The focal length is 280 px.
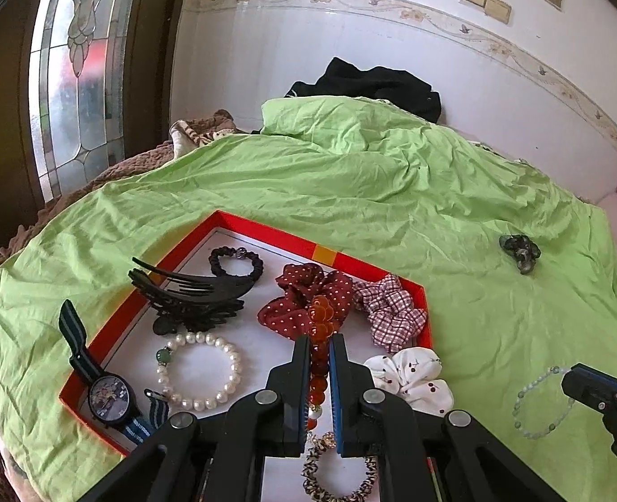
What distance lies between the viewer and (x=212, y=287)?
0.736 ft

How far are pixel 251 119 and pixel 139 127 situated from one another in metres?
0.436

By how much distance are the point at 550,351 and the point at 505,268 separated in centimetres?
19.9

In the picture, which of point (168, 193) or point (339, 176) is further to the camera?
point (339, 176)

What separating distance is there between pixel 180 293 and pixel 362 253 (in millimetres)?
252

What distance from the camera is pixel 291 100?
62.0 cm

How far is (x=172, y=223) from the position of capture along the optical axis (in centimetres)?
31.5

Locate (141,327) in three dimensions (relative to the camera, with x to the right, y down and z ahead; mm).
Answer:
(-147, 64, 202)

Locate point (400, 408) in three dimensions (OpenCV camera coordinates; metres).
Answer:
(0.026, 0.045, 0.067)

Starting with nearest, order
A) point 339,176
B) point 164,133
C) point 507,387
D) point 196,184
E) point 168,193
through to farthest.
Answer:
1. point 507,387
2. point 168,193
3. point 196,184
4. point 339,176
5. point 164,133

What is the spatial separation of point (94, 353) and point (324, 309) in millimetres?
184

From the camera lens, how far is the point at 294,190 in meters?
0.477

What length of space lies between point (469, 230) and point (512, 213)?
0.157 metres

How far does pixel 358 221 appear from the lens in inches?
17.63

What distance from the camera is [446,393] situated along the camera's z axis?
0.166 m

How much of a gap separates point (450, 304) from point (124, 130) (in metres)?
1.079

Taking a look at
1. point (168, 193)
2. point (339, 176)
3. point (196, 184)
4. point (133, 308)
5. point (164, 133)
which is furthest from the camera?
point (164, 133)

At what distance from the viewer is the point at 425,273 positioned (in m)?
0.374

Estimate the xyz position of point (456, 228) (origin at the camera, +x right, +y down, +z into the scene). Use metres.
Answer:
(0.307, -0.051, 0.513)

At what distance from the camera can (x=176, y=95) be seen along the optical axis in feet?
2.961

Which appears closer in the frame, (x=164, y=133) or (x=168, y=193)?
(x=168, y=193)

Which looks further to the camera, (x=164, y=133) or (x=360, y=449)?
(x=164, y=133)

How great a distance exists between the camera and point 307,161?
0.505 metres
